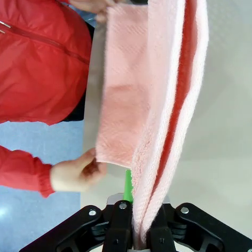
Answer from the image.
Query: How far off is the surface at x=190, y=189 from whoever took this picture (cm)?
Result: The camera is 50 cm from the surface at x=190, y=189.
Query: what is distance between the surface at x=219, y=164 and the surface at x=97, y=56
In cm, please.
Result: roughly 47 cm
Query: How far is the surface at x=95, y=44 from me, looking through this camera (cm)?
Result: 55 cm, roughly.
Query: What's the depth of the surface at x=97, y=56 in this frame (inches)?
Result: Somewhere near 22 in.
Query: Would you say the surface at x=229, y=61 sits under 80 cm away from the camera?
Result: yep
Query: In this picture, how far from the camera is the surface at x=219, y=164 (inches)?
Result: About 19 in.
